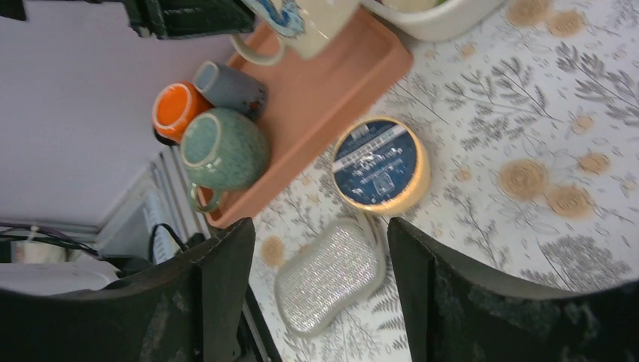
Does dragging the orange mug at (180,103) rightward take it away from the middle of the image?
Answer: no
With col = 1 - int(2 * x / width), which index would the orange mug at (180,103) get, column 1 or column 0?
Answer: column 1
